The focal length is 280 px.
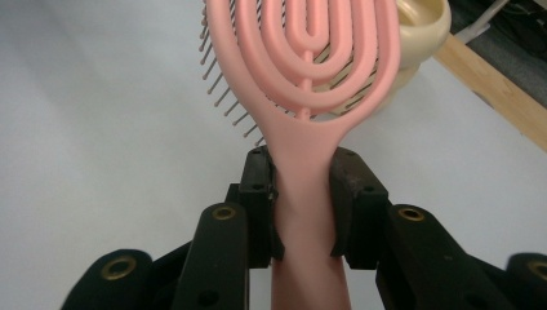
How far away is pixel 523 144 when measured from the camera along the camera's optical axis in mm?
288

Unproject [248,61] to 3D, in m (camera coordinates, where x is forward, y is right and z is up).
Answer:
(0.088, -0.008, 0.029)

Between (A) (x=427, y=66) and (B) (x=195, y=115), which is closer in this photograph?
(B) (x=195, y=115)

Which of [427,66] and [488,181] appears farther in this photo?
[427,66]

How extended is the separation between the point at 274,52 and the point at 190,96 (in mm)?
171

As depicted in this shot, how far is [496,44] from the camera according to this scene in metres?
1.44

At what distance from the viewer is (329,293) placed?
0.248 feet

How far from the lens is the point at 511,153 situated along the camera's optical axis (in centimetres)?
28.0

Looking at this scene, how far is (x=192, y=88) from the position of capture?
247 mm

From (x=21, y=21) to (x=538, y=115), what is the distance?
56.2 cm

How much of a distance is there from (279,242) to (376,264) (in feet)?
0.09

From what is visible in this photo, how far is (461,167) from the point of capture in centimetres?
26.1

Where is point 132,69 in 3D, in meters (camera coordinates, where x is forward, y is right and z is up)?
(0.245, -0.123, 0.075)

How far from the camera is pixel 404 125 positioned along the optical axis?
271 mm

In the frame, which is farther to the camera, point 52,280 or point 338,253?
point 52,280

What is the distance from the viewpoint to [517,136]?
11.51 inches

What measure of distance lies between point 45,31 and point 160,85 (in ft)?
0.38

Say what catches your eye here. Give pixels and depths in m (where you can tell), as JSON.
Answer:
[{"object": "handle", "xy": [303, 194]}, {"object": "cup", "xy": [423, 30], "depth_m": 0.182}]
